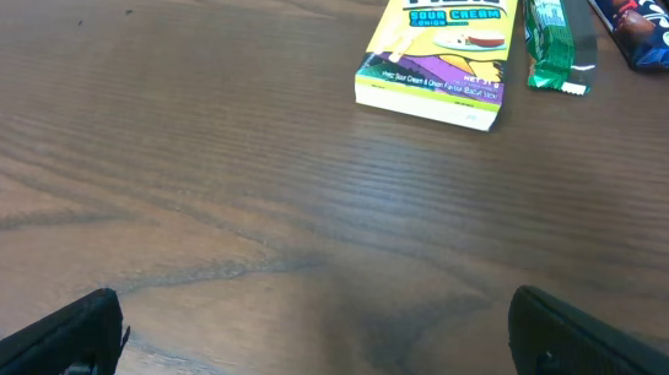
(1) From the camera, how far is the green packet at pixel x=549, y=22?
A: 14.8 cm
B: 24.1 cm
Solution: B
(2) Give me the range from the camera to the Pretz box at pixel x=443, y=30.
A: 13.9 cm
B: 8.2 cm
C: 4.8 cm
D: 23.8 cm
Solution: D
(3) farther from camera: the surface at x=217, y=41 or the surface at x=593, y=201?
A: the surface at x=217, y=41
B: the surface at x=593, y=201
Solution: A
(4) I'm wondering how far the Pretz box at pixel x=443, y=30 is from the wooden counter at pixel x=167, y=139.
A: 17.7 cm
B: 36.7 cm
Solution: A
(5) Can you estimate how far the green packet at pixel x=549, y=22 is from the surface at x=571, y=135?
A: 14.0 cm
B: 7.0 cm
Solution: B
